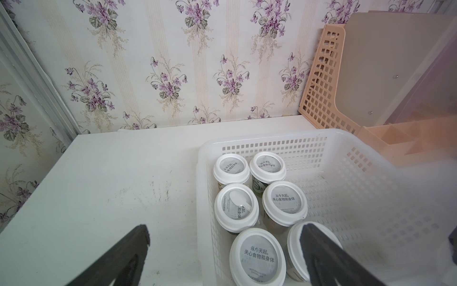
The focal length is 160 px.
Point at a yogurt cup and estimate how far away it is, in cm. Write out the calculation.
Position in the image: (257, 260)
Endpoints: (229, 256), (284, 256)
Span in pixels = 284 - 229 = 55 px
True span ≈ 6.9 cm
Depth = focal length * true span / span in pixels = 160 * 6.9 / 55 = 20.1 cm
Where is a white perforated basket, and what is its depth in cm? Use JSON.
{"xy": [388, 227], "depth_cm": 28.4}
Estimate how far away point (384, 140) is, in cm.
42.1
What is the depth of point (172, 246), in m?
0.28
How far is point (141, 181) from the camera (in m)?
0.39
